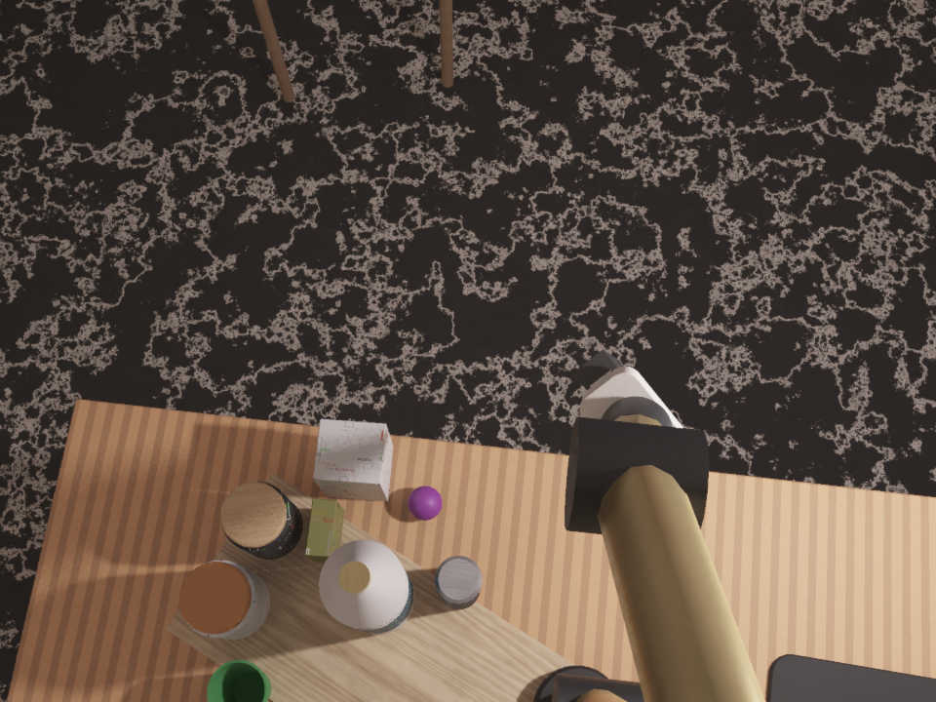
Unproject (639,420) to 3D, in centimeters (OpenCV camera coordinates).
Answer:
(12.5, 5.1, 76.8)

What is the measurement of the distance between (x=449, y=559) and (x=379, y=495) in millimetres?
153

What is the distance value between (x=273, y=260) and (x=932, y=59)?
165.1cm

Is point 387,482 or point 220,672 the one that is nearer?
point 220,672

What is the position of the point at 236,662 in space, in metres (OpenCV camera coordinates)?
(-0.263, 0.354, 1.197)

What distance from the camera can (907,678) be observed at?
126.8 centimetres

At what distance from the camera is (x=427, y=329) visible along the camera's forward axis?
2349mm

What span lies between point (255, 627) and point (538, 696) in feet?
1.134

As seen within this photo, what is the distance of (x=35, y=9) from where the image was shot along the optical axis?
258.0 centimetres

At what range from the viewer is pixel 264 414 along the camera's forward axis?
90.19 inches

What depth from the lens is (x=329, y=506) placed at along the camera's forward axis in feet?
4.082

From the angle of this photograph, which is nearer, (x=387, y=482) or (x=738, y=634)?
(x=738, y=634)

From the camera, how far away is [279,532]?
1.205 metres

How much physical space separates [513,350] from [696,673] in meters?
1.806

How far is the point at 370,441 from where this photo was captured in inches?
48.17

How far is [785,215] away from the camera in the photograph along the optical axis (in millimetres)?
2431

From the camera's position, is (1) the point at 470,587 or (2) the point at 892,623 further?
(2) the point at 892,623
